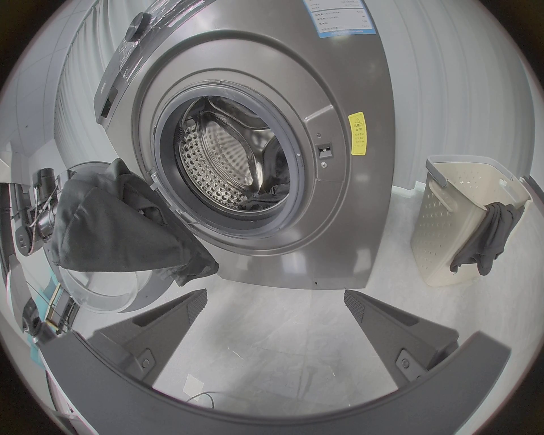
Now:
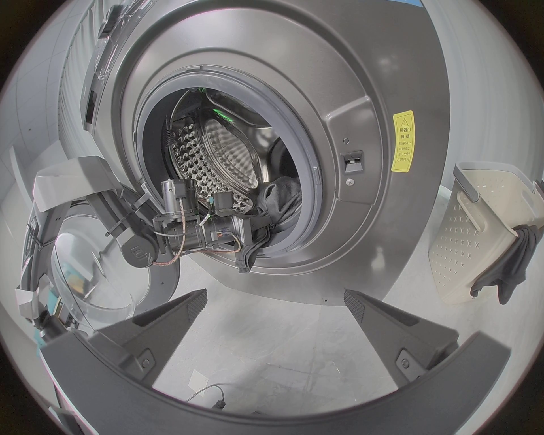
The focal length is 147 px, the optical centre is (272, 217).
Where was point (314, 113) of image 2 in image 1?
[296, 116]
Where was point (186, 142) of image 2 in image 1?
[189, 141]
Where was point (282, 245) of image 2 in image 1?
[273, 223]
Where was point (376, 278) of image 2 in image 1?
[357, 254]
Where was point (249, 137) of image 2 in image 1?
[246, 138]
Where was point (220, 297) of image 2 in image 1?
[216, 289]
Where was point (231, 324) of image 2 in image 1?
[227, 313]
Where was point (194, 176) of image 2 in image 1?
[194, 172]
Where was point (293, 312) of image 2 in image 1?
[286, 298]
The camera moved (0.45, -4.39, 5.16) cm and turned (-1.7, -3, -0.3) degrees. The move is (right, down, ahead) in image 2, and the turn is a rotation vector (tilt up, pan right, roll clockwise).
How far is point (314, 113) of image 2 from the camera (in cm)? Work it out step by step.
In image 1: (296, 116)
Lens distortion: too large to triangulate
Depth by eye ~ 10.7 cm
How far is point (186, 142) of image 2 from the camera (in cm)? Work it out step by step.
In image 1: (189, 141)
Lens distortion: too large to triangulate
Depth by eye ~ 40.9 cm
